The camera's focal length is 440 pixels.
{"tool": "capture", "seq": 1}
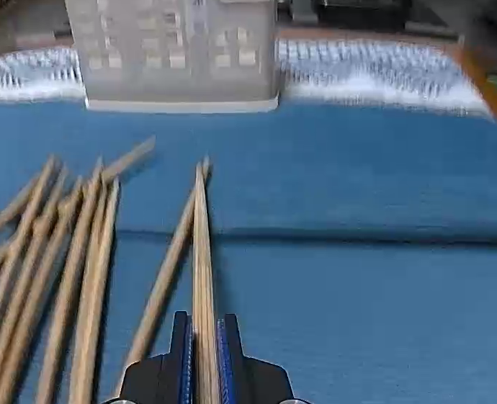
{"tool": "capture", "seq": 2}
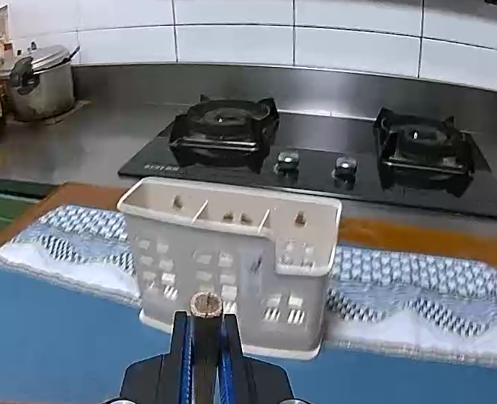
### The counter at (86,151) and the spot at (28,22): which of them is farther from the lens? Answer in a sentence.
The spot at (28,22) is deeper.

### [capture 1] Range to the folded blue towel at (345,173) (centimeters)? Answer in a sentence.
It's roughly 31.3 cm from the lens.

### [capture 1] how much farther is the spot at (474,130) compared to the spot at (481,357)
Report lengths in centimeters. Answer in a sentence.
The gap is 16.6 cm.

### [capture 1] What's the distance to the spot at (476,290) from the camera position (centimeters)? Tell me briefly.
Roughly 23.8 cm from the viewpoint.

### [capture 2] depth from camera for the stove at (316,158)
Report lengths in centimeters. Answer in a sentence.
I'd estimate 88.7 cm.

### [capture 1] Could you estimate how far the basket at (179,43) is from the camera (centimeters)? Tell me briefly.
Close to 36.3 cm.

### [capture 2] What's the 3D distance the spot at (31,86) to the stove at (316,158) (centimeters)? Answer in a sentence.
That's roughly 73.7 cm.

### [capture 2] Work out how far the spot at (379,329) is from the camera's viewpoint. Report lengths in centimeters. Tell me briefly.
About 43.8 cm from the camera.

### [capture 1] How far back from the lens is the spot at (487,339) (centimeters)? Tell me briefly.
Estimated at 21.1 cm.

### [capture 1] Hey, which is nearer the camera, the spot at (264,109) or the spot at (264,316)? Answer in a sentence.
The spot at (264,316) is in front.

